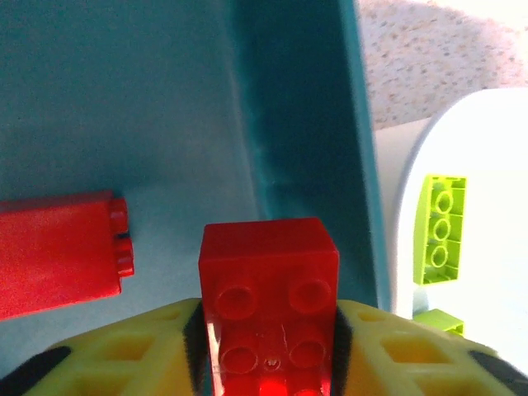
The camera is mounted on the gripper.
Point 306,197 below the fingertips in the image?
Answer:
no
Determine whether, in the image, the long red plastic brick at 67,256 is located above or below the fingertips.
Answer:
above
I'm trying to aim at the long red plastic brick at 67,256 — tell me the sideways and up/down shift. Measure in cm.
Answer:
6.2 cm left and 1.2 cm up
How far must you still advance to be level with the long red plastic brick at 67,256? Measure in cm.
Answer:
around 1.1 cm
